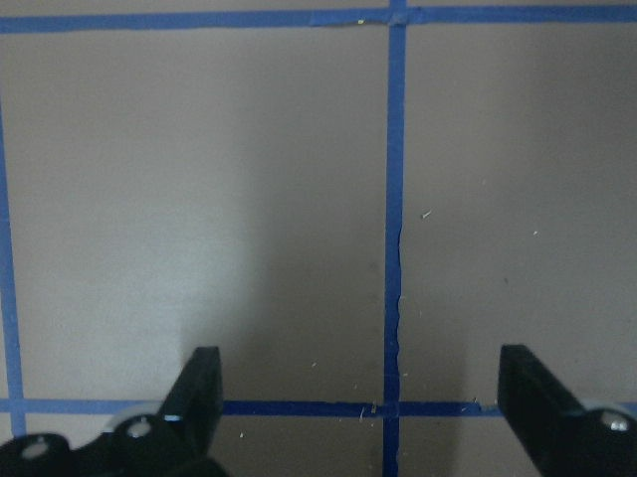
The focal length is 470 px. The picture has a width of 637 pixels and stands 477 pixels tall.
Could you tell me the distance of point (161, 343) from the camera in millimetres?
291

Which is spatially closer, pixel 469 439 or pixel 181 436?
pixel 181 436

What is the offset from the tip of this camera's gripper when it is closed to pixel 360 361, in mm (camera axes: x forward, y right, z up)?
(129, 10, -38)

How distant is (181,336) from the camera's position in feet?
0.953

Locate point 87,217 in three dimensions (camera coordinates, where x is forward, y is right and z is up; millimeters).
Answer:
(285, -147, 12)

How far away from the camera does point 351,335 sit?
0.286 meters

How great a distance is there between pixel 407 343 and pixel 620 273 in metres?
0.134

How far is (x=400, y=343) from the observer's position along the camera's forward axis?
286 mm

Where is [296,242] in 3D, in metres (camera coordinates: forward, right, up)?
(0.282, -0.019, -0.003)

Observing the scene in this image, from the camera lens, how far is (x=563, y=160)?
272mm

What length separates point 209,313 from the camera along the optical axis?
28.8 cm

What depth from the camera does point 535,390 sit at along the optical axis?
0.116 metres

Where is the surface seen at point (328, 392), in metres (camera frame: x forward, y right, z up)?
(0.290, 0.001, -0.097)

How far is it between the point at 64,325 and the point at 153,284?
6.4 cm

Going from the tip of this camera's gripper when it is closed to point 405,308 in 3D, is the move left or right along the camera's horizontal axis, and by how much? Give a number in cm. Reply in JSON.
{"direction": "right", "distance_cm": 3.7}

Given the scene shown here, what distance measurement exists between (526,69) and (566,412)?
221mm

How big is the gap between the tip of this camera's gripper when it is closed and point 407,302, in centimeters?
13.0

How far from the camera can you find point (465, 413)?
11.37 inches

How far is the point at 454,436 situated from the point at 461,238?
0.124 metres

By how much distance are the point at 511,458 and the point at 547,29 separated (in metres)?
0.260

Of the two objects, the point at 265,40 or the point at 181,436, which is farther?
the point at 265,40

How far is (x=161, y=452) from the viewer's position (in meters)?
0.090

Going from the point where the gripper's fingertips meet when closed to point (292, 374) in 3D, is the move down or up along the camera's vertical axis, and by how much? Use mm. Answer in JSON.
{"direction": "down", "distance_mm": 47}

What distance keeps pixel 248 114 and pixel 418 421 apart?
0.707 ft
